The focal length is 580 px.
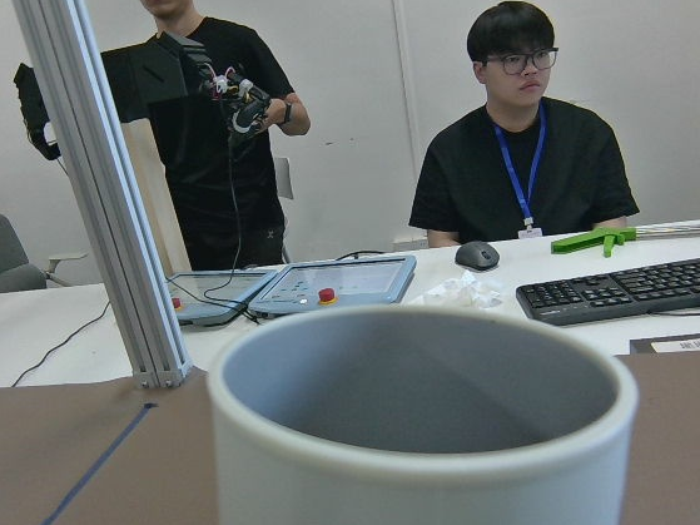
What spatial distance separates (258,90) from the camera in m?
1.294

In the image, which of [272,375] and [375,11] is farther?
[375,11]

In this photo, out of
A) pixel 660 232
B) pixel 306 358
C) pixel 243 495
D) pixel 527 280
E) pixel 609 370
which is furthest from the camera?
pixel 660 232

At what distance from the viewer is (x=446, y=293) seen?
3.253ft

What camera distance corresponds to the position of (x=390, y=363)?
15.4 centimetres

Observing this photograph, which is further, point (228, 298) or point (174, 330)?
point (228, 298)

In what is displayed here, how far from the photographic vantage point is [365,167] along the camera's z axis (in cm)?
250.2

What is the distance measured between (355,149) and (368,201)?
23.2 centimetres

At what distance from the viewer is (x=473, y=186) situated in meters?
1.483

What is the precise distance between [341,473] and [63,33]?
1.981ft

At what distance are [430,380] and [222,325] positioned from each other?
0.999m

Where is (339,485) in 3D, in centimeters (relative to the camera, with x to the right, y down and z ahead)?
(-0.1, 3.3, 8.5)

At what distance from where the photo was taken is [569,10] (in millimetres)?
2189

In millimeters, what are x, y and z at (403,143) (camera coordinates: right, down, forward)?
(226, -501, 2443)

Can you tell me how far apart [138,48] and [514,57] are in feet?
2.699

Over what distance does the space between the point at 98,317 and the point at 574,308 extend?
99.8 cm

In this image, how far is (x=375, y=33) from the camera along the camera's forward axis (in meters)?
2.307

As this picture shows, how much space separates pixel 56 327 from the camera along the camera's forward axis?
1283mm

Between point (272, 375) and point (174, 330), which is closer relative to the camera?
point (272, 375)

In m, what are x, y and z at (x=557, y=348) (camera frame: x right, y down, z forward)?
(0.047, 0.019, 0.131)

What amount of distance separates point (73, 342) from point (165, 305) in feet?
2.081

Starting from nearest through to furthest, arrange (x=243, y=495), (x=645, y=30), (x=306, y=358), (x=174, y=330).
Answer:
1. (x=243, y=495)
2. (x=306, y=358)
3. (x=174, y=330)
4. (x=645, y=30)

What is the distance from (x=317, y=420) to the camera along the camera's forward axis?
14.9cm
